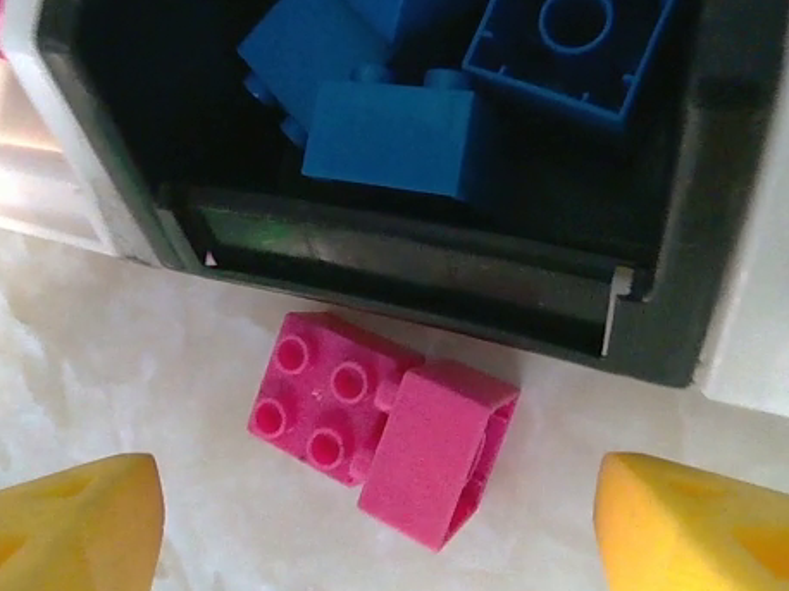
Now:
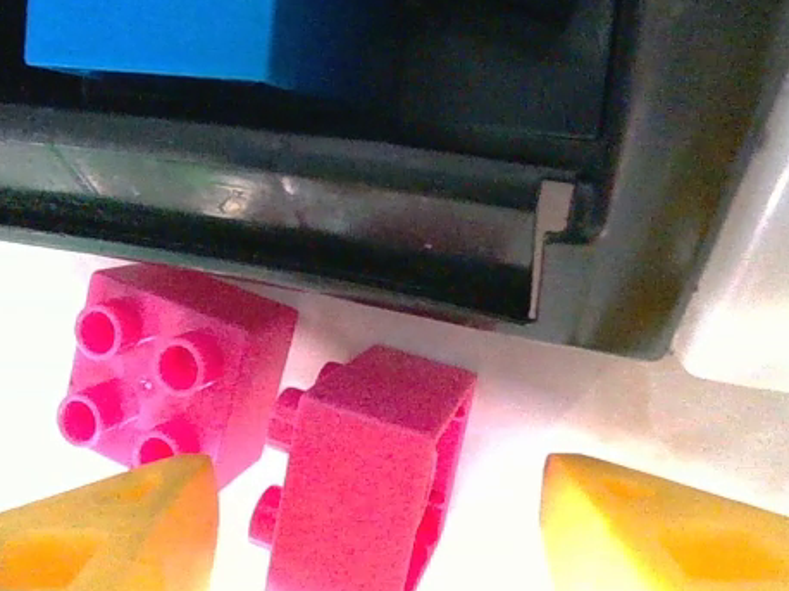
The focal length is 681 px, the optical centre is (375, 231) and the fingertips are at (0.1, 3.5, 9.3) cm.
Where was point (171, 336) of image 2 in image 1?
[342, 360]
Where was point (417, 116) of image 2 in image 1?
[526, 220]
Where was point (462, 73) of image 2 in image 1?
[561, 194]
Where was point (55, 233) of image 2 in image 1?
[283, 281]
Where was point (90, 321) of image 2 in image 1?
[285, 346]
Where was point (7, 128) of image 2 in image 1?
[271, 211]
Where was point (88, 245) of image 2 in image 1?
[301, 290]
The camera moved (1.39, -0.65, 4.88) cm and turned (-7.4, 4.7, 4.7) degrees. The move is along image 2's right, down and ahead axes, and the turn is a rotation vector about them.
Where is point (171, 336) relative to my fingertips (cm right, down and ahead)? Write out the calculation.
In image 1: (342, 360)
Lens distortion: small
Without the rotation = (342, 360) rotated by (7.4, -4.7, -4.7) degrees = (294, 276)
Shift in x = 294 - 171 = 123 px
Pixels from centre = 294 - 375 = -81 px
Depth = (focal length * move right - pixels from centre * move ahead) / shift = (681 * 1.39 - (-81) * 4.88) / 123 = (946.59 - (-395.28)) / 123 = 1341.87 / 123 = 10.9 cm
Right of the camera = (x - centre x) * depth / focal length = (171 - 375) * 10.9 / 681 = -3.3 cm
Down from the camera = (y - centre y) * depth / focal length = (336 - 231) * 10.9 / 681 = 1.7 cm
From the fingertips = (right, down, depth) - fingertips = (-3.3, 1.7, 10.9) - (0.1, 3.5, 9.3) = (-3.4, -1.8, 1.6) cm
Between the fingers? no
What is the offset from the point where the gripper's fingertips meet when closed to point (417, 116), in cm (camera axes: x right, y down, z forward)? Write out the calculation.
In image 1: (526, 220)
Lens distortion: small
Without the rotation = (526, 220) rotated by (7.4, -4.7, -4.7) degrees = (465, 122)
Shift in x = 465 - 417 = 48 px
Pixels from centre = 465 - 375 = 90 px
Depth = (focal length * move right - pixels from centre * move ahead) / shift = (681 * 1.39 - 90 * 4.88) / 48 = (946.59 - 439.2) / 48 = 507.39 / 48 = 10.6 cm
Right of the camera = (x - centre x) * depth / focal length = (417 - 375) * 10.6 / 681 = 0.7 cm
Down from the camera = (y - centre y) * depth / focal length = (116 - 231) * 10.6 / 681 = -1.8 cm
From the fingertips = (right, down, depth) - fingertips = (0.7, -1.8, 10.6) - (0.1, 3.5, 9.3) = (0.6, -5.3, 1.3) cm
Between the fingers? no
